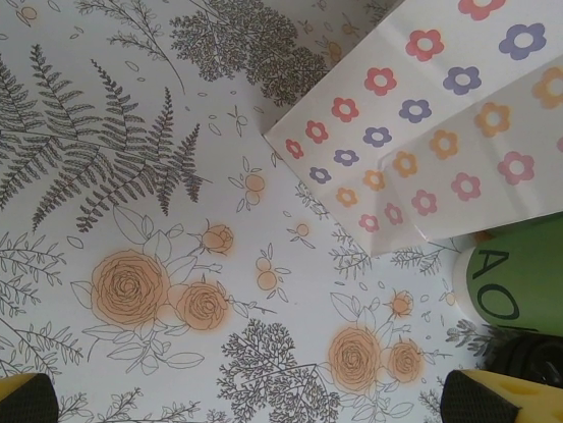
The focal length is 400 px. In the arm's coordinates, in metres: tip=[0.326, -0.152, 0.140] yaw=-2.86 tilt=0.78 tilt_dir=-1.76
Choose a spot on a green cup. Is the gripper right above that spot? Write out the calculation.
Green cup: at (507, 280)
Spot straight below the gripper: (148, 362)
Error right in the image ~ 0.219 m
Error up in the image ~ 0.045 m
Image right, in the arm's axes = (cos(yaw), sin(yaw)) = (cos(-2.86), sin(-2.86)) = (-0.961, -0.278)
Image up, in the arm's axes = (-sin(yaw), cos(yaw)) = (0.278, -0.961)
Move = error right * image right + error up * image up = 0.219 * (-0.961, -0.278) + 0.045 * (0.278, -0.961) = (-0.198, -0.104) m
New position = tip + move = (0.326, -0.152) + (-0.198, -0.104) = (0.128, -0.256) m
Length of the move = sqrt((-0.198)**2 + (-0.104)**2) = 0.224 m
Lined up (within 0.02 m)? 0.224 >= 0.02, so no
